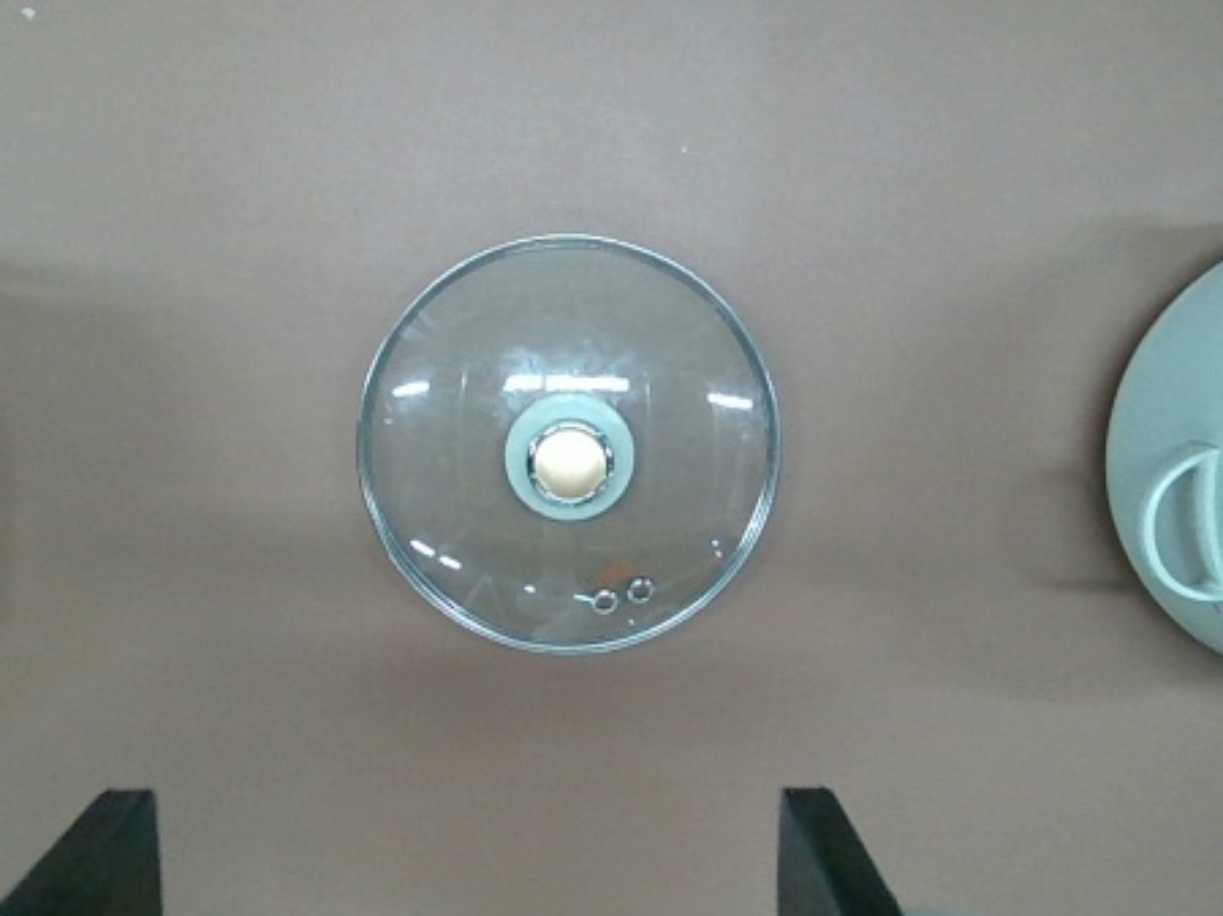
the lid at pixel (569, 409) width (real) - 23.8 centimeters
